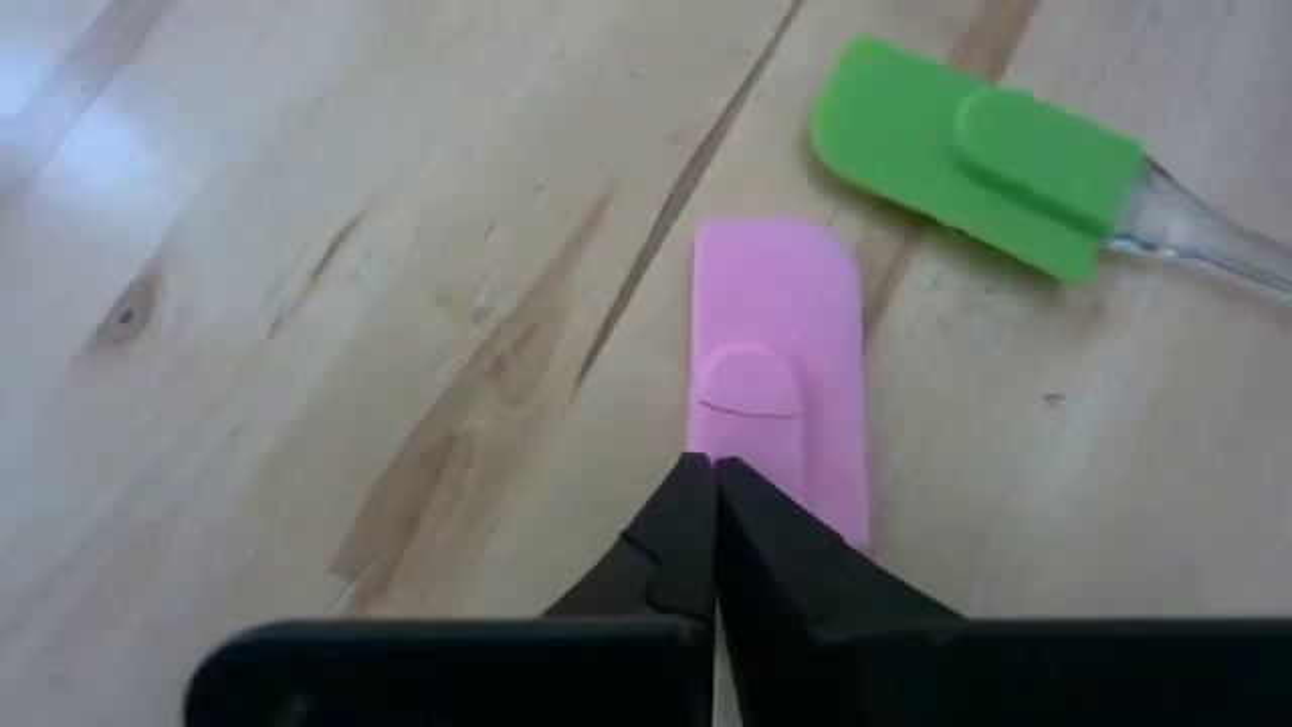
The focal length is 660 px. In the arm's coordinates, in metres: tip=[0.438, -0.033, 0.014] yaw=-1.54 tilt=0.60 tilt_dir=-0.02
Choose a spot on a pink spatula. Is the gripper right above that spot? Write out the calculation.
Pink spatula: at (778, 394)
Spot straight below the gripper: (708, 485)
Offset right in the picture ≈ 0.011 m
Offset up in the picture ≈ 0.016 m
Picture right, in the arm's axes = (cos(yaw), sin(yaw)) = (cos(-1.54), sin(-1.54)) = (0.031, -1.000)
Picture up, in the arm's axes = (-sin(yaw), cos(yaw)) = (1.000, 0.031)
Move = offset right × picture right + offset up × picture up = 0.011 × (0.031, -1.000) + 0.016 × (1.000, 0.031) = (0.016, -0.011) m
New position = tip + move = (0.438, -0.033) + (0.016, -0.011) = (0.454, -0.044) m
Distance to move = √(0.016² + (-0.011)²) = 0.019 m
Lined up (within 0.02 m)? 0.019 < 0.02, so yes
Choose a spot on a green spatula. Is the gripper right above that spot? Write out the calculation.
Green spatula: at (984, 156)
Spot straight below the gripper: (708, 485)
Offset right in the picture ≈ 0.051 m
Offset up in the picture ≈ 0.059 m
Picture right, in the arm's axes = (cos(yaw), sin(yaw)) = (cos(-1.54), sin(-1.54)) = (0.031, -1.000)
Picture up, in the arm's axes = (-sin(yaw), cos(yaw)) = (1.000, 0.031)
Move = offset right × picture right + offset up × picture up = 0.051 × (0.031, -1.000) + 0.059 × (1.000, 0.031) = (0.061, -0.049) m
New position = tip + move = (0.438, -0.033) + (0.061, -0.049) = (0.499, -0.082) m
Distance to move = √(0.061² + (-0.049)²) = 0.078 m
Lined up (within 0.02 m)? 0.078 ≥ 0.02, so no
